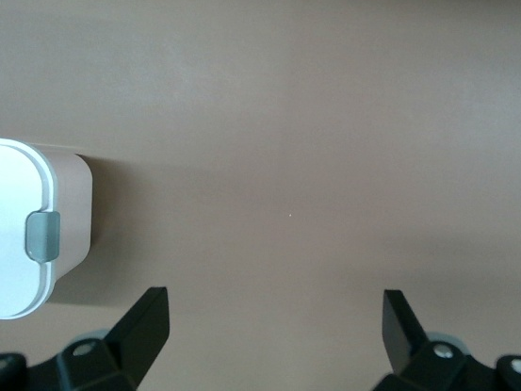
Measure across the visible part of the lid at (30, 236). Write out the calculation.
Real size ≈ 21.5 cm
Edge pixels: (30, 146), (30, 312)
Size in the image = 312 − 146 = 166 px
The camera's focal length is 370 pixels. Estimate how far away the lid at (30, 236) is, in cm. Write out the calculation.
Distance = focal length × real size / size in the image = 370 × 21.5 / 166 = 47.9 cm
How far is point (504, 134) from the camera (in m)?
0.607
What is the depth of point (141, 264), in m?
0.621
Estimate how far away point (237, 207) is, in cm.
61.4
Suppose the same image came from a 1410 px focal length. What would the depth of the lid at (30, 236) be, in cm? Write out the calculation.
Distance = focal length × real size / size in the image = 1410 × 21.5 / 166 = 182.6 cm
